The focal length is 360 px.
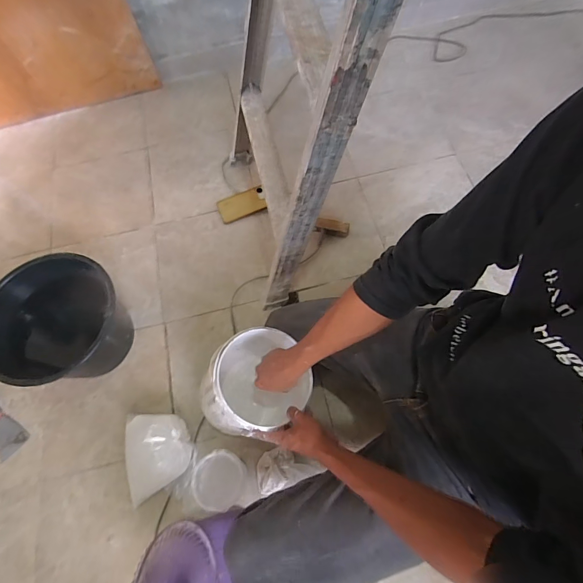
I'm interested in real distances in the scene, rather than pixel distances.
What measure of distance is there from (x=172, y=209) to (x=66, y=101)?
0.550m

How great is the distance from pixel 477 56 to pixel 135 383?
1.410 m

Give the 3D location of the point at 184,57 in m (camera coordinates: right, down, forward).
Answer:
(-0.344, -0.753, 1.158)

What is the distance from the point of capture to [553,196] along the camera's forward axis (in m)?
0.252

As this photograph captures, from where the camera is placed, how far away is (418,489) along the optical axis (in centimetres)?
42.8

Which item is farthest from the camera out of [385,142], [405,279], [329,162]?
[385,142]

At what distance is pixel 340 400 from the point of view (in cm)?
80.5

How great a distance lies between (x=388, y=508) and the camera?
1.386 feet

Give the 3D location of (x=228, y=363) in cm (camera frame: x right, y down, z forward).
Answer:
(-14.2, 16.2, 81.0)

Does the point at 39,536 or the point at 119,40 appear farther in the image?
the point at 119,40

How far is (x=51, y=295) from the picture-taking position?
771mm

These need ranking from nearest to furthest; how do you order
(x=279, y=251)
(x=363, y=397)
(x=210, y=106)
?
(x=279, y=251) → (x=363, y=397) → (x=210, y=106)

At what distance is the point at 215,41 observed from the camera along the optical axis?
3.738 ft

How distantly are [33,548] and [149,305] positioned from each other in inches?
21.05

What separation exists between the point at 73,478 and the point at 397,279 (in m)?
0.789

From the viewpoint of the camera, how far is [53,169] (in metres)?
1.096

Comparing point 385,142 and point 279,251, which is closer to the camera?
point 279,251

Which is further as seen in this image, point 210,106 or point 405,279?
point 210,106

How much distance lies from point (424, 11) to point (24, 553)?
177.8 cm

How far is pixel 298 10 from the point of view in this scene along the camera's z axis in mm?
516

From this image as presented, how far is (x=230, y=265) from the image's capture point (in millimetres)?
944

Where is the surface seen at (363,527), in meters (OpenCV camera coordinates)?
(0.095, 0.312, 0.473)

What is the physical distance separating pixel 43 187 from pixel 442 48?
1336mm
